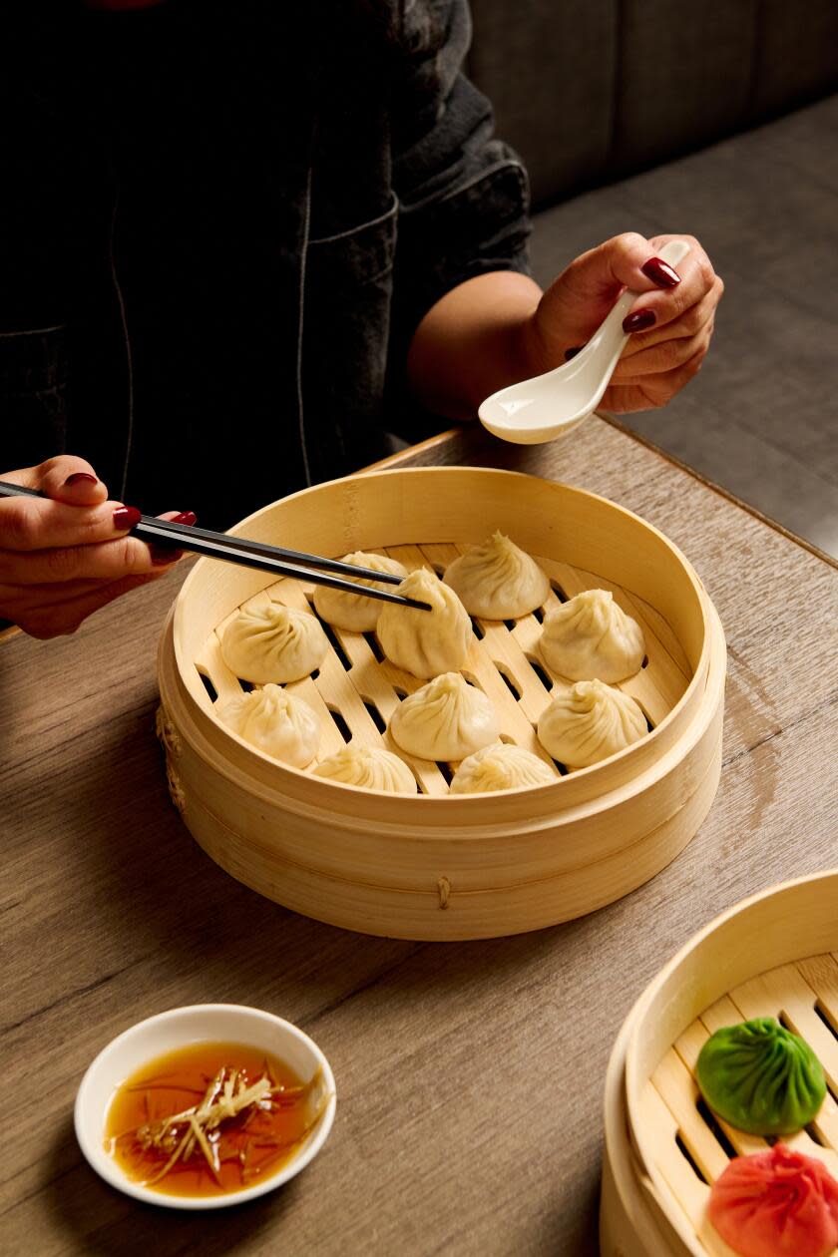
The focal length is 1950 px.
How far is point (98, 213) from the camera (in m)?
1.06
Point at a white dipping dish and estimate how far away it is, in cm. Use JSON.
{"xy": [180, 1038], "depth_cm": 77.1}
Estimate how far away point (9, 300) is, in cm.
106.8
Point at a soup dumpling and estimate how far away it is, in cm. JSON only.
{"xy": [498, 580], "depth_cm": 94.2}
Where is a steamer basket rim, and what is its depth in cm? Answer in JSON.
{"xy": [463, 797], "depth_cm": 78.7}
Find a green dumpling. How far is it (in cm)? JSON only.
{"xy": [760, 1077], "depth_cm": 73.1}
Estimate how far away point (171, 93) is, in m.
1.04
